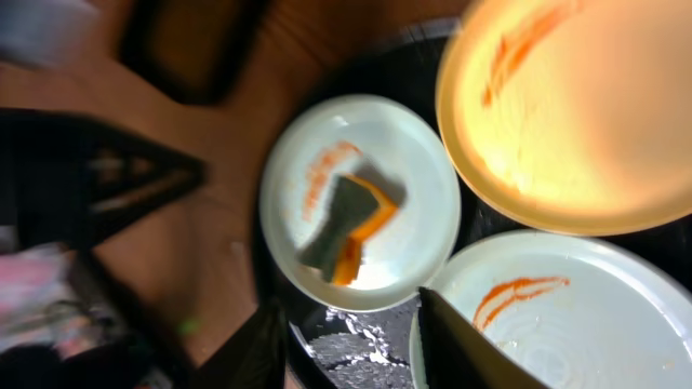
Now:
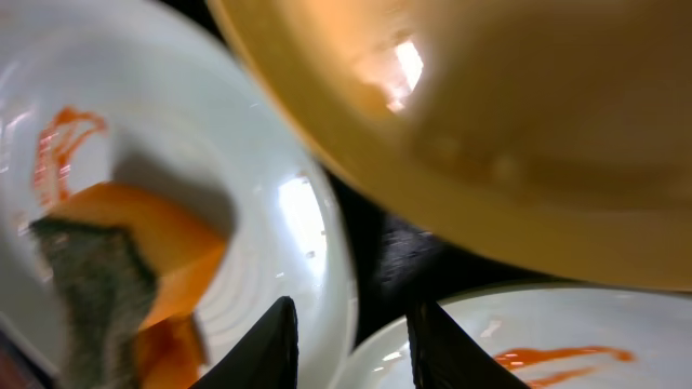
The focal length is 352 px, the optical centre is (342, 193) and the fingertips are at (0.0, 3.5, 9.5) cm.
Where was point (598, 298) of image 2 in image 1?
[566, 247]
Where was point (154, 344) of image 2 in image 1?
[346, 249]
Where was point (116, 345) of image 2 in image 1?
[339, 237]
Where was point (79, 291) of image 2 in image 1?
[337, 208]
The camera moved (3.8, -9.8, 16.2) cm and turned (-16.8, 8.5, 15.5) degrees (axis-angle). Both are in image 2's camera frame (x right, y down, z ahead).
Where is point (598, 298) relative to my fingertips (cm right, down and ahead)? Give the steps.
Same point in image 1: (566, 247)
Lens distortion: small
Without the rotation = (566, 247) rotated by (16.8, -8.5, -15.5) degrees = (495, 92)
Parallax in y = 92 - 298 = -206 px
Pixels from centre = 92 - 193 = -101 px
Depth = (focal length * move down - pixels from centre * move ahead) / parallax = (352 * (-9.8) - (-101) * 16.2) / (-206) = (-3449.6 - (-1636.2)) / (-206) = -1813.4 / (-206) = 8.8 cm
Right of the camera = (x - centre x) * depth / focal length = (598 - 342) * 8.8 / 352 = 6.4 cm
Down from the camera = (y - centre y) * depth / focal length = (298 - 193) * 8.8 / 352 = 2.6 cm
Offset = (right, down, depth) - fingertips = (6.4, 2.6, 8.8) - (0.0, 3.5, 9.5) = (6.4, -0.9, -0.7) cm
Is that point where the fingertips would close? no
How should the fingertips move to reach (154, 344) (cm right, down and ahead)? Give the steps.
Same point in image 1: (346, 249)
Lens distortion: small
Without the rotation = (346, 249) rotated by (16.8, -8.5, -15.5) degrees = (295, 150)
Parallax in y = 150 - 344 = -194 px
Pixels from centre = 150 - 193 = -43 px
Depth = (focal length * move down - pixels from centre * move ahead) / parallax = (352 * (-9.8) - (-43) * 16.2) / (-194) = (-3449.6 - (-696.6)) / (-194) = -2753 / (-194) = 14.2 cm
Right of the camera ≈ -7.7 cm
Down from the camera ≈ 6.2 cm
Offset = (right, down, depth) - fingertips = (-7.7, 6.2, 14.2) - (0.0, 3.5, 9.5) = (-7.7, 2.7, 4.7) cm
Is that point where the fingertips would close? no
